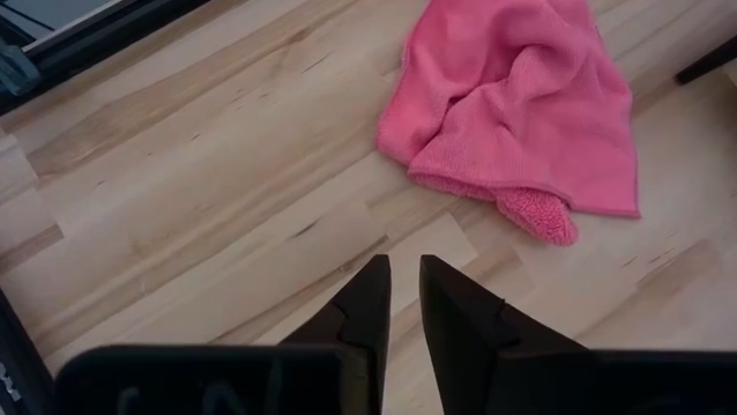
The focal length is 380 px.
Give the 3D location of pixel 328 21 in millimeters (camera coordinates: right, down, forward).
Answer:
(-33, -152, 307)

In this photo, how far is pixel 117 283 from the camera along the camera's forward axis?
0.897 ft

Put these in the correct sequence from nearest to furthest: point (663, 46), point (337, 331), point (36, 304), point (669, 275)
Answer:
point (337, 331)
point (36, 304)
point (669, 275)
point (663, 46)

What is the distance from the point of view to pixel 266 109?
0.29 m

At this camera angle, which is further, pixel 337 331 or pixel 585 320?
pixel 585 320

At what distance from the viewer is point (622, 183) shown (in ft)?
0.97

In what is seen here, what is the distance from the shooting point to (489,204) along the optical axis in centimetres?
29.4

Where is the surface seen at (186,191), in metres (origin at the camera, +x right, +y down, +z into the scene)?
(-0.138, -0.012, 0.284)

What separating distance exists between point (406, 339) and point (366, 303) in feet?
0.72

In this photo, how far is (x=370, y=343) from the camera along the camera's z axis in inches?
2.36

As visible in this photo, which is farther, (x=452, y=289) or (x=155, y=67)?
(x=155, y=67)

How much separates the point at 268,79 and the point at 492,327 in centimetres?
28.3

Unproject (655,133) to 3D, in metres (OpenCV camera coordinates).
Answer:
(0.240, -0.062, 0.308)

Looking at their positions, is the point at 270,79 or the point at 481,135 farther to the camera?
the point at 270,79

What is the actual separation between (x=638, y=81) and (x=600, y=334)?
8.39 inches

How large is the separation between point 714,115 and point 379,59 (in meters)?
0.29

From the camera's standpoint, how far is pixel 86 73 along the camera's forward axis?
29.3 centimetres

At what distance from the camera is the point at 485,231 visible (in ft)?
0.95

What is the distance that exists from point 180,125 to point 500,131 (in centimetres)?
24.3

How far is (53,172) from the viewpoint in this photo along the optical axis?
0.28 m

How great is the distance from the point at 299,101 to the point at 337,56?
49mm

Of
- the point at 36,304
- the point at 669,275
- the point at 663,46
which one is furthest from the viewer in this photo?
the point at 663,46

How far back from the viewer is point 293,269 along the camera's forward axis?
0.920ft
